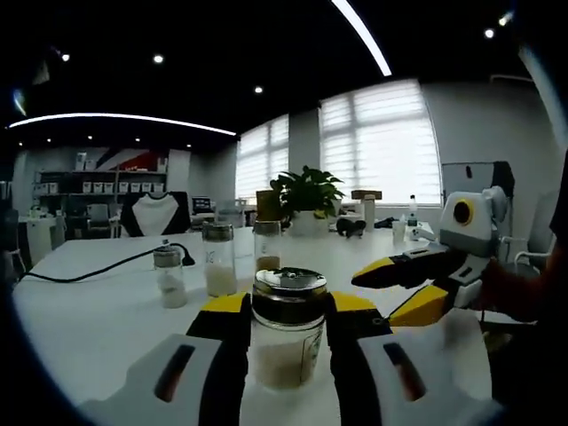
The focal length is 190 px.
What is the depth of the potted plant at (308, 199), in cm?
98.8
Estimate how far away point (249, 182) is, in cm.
392.7
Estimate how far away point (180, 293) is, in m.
0.227
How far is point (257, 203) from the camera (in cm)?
118.4
